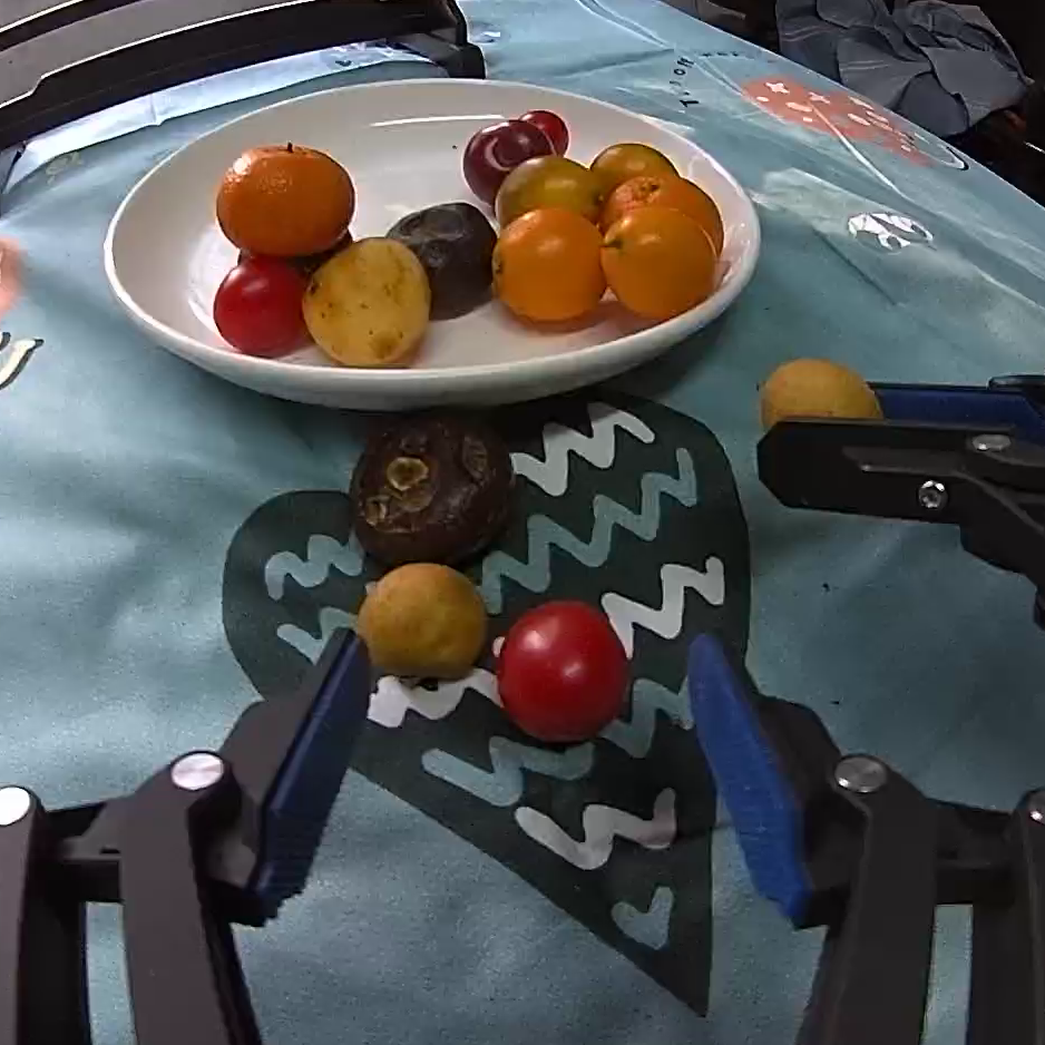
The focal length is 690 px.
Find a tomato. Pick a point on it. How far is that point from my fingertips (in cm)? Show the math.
Where the fingertips would meet: pixel (525, 642), depth ≈ 13.1 cm
Tomato: pixel (562, 669), depth ≈ 13.5 cm
Forward = object depth - fingertip depth = 13.5 - 13.1 = 0.4 cm
Right of the fingertips ≈ 0.7 cm
Down from the fingertips ≈ 0.7 cm
Straight-line distance = √(forward² + right² + down²) = √(0.4² + 0.7² + 0.7²) = 1.1 cm
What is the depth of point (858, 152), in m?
0.358
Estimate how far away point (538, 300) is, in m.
0.213
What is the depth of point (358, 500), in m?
0.171
